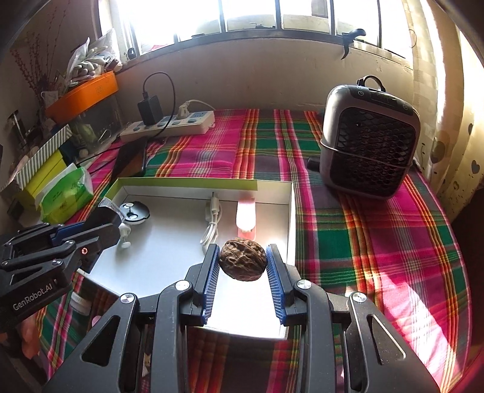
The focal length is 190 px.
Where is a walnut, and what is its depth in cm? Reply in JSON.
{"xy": [242, 259], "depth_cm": 10.5}
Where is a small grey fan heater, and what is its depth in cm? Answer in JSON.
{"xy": [370, 128], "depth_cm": 14.3}
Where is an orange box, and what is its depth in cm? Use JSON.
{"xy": [106, 89], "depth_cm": 36.7}
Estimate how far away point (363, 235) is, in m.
0.172
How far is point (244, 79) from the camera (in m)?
0.412
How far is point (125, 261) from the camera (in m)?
0.178
